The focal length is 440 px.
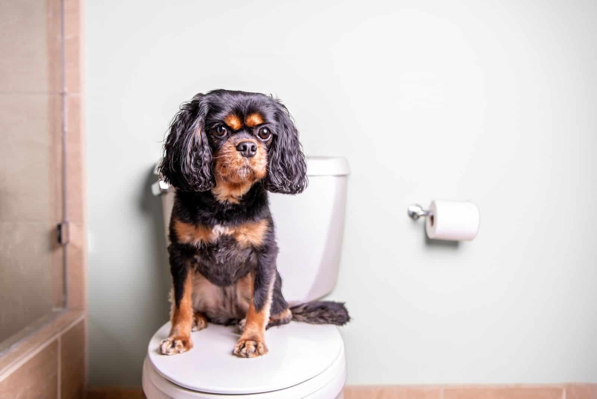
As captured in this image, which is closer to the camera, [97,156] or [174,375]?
[174,375]

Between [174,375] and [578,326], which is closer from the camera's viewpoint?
[174,375]

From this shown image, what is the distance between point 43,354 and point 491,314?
137 centimetres

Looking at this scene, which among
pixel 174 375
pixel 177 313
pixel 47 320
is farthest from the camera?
pixel 47 320

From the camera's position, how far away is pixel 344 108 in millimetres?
1385

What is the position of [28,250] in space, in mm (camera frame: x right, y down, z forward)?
(-773, 147, 1248)

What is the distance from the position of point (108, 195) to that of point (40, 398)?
59 cm

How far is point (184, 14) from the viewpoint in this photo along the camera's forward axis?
4.38ft

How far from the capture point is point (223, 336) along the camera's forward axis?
1056mm

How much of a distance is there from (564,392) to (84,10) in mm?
1988

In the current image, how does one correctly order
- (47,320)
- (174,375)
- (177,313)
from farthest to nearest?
(47,320) → (177,313) → (174,375)

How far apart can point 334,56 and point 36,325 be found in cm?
119

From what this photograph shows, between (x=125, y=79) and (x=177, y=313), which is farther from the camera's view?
(x=125, y=79)

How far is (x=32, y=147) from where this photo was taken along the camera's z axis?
1237mm

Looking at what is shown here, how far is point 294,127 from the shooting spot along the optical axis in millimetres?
1031

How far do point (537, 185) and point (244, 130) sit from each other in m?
1.02

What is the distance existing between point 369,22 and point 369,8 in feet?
0.14

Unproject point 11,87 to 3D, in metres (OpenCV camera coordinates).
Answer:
(-0.74, -0.29, 1.12)

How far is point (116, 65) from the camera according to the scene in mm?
1340

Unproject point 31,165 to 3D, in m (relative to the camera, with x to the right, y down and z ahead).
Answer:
(-0.76, -0.10, 1.24)

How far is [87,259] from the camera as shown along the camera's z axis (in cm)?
140

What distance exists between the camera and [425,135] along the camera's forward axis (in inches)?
55.2

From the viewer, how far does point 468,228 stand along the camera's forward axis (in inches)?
50.8
